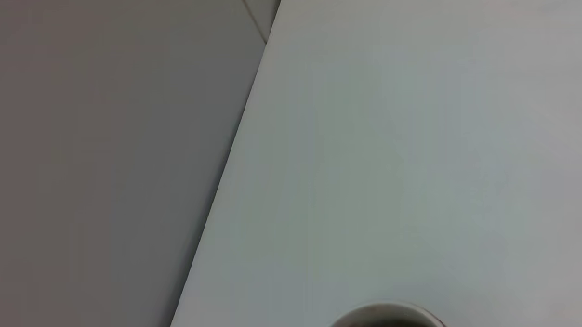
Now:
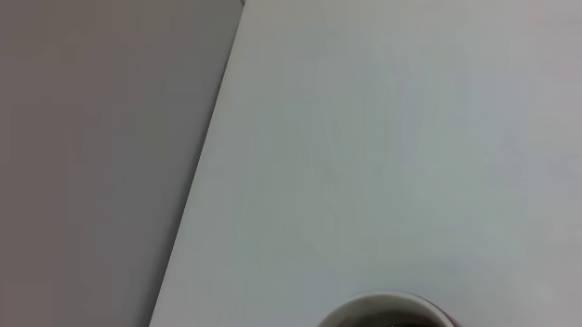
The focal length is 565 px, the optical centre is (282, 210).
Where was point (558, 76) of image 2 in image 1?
[553, 115]
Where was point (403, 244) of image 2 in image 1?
[407, 262]
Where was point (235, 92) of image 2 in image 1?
[255, 117]
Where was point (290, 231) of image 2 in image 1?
[303, 247]
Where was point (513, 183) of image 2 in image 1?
[509, 210]
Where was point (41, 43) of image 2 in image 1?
[87, 68]
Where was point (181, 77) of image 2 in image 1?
[207, 102]
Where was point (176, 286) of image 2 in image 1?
[194, 294]
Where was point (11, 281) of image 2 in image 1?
[51, 281]
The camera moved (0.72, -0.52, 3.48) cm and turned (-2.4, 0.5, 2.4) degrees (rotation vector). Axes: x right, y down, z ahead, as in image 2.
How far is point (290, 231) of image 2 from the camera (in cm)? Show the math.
Match in image 1: (303, 247)
Lens distortion: small
Without the rotation = (303, 247) rotated by (2.4, -0.5, -2.4) degrees = (299, 222)
Parallax in x = 299 − 290 = 9 px, too small to triangulate
Estimated depth ≈ 41.0 cm
